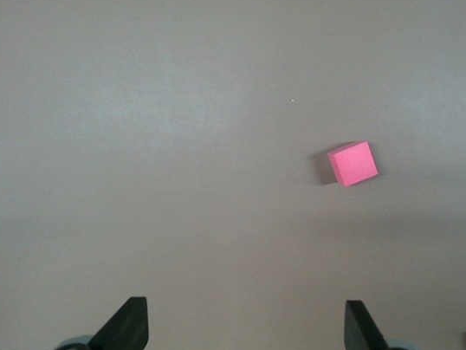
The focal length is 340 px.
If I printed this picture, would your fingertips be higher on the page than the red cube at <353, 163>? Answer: no
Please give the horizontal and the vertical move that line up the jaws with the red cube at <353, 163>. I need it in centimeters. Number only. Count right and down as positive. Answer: [15, -7]
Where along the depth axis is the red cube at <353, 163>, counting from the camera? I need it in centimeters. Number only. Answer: 56
